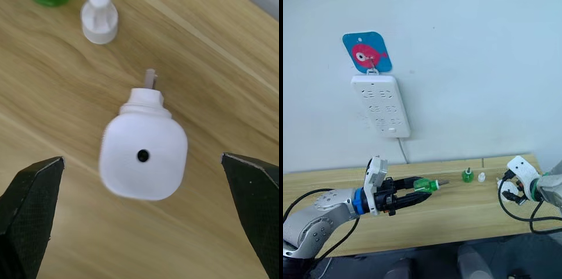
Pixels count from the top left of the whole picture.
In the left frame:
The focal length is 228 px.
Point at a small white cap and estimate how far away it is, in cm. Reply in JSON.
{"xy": [99, 21], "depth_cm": 16.3}
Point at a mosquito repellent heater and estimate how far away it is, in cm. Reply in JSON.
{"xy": [143, 155], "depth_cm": 12.6}
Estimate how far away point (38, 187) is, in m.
0.07
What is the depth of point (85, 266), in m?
0.19
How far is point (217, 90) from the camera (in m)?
0.19
